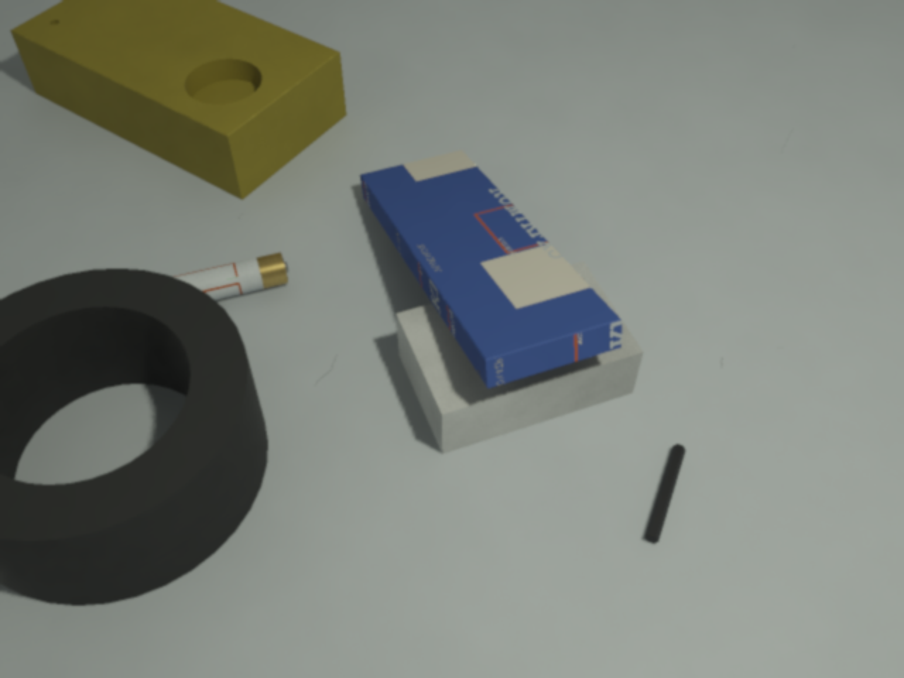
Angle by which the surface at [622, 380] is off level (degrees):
90 degrees
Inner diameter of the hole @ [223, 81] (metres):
0.037 meters
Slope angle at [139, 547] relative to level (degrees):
90 degrees
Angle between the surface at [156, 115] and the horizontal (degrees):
90 degrees
